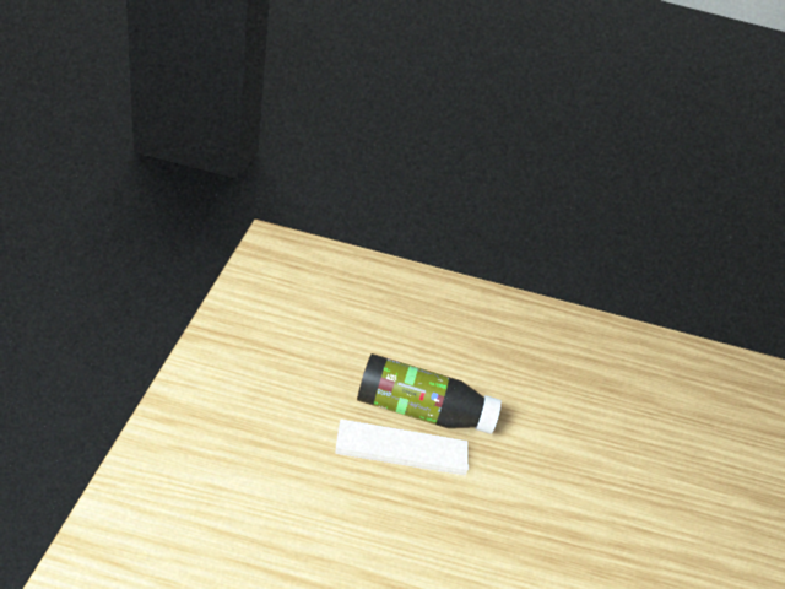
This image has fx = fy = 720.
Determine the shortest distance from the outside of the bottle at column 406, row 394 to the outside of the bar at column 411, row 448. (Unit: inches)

0.3

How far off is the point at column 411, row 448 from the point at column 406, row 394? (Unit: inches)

1.7

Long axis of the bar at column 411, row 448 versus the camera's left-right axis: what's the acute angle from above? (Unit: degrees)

4

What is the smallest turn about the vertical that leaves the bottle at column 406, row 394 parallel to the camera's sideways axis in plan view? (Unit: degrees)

13

